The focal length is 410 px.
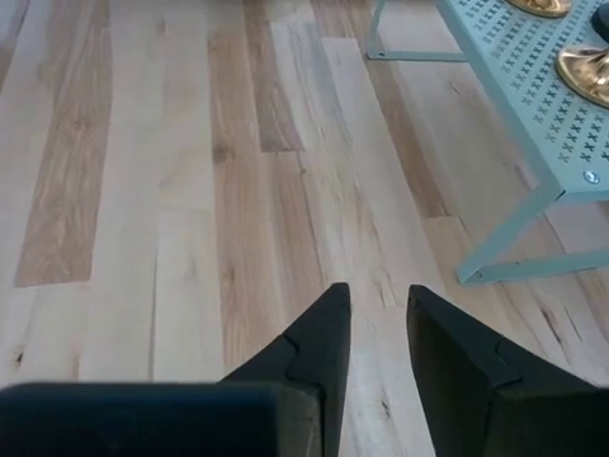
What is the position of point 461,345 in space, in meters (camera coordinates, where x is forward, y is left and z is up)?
(0.068, -0.027, -0.020)

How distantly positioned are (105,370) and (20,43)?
343 mm

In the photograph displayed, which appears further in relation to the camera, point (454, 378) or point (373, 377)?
point (373, 377)

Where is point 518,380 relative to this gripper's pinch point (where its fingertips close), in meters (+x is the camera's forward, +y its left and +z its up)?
(-0.051, -0.011, -0.003)

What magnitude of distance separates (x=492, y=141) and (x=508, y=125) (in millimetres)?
199

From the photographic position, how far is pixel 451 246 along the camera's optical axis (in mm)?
347

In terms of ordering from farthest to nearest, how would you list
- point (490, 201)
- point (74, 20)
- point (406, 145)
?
1. point (74, 20)
2. point (406, 145)
3. point (490, 201)

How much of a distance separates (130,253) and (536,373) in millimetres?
301

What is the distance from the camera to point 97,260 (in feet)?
1.006

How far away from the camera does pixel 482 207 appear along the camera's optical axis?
0.374 metres

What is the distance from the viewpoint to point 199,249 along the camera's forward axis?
1.050 feet

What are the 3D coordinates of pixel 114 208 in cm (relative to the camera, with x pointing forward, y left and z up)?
(33.2, 14.6, 1.5)

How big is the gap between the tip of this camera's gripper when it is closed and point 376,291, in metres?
0.213

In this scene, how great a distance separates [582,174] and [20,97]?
44.6cm

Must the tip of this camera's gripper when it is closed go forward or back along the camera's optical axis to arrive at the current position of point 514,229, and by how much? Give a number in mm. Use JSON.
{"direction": "forward", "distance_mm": 147}

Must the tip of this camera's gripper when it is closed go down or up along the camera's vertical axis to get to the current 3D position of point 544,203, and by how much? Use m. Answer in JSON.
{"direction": "up", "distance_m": 0.033}

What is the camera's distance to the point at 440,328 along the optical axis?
0.076m

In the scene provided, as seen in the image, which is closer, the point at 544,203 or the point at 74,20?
the point at 544,203

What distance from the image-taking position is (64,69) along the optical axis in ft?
1.348

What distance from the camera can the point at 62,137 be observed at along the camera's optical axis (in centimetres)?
36.5

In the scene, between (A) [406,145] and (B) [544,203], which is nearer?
(B) [544,203]

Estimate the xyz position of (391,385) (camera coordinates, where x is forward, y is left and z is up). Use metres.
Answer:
(0.278, -0.060, -0.108)

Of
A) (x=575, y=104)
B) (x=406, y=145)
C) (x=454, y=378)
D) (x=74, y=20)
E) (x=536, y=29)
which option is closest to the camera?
(x=454, y=378)

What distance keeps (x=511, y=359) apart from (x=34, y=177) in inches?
14.73

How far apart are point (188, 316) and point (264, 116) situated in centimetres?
21.1

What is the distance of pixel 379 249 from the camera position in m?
0.337

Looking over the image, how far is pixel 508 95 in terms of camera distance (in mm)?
247
